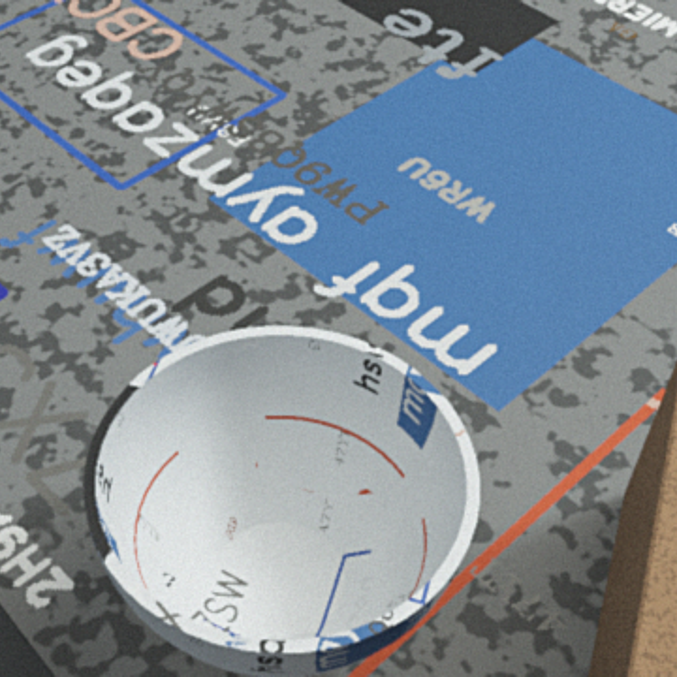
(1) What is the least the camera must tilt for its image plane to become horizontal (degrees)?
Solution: 42
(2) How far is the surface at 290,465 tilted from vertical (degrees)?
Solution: 41
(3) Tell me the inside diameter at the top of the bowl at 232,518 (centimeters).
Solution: 8.7
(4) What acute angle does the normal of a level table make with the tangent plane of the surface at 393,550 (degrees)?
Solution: 39
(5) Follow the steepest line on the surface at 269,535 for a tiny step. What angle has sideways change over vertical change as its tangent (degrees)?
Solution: 90
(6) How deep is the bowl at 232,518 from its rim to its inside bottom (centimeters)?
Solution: 4.8
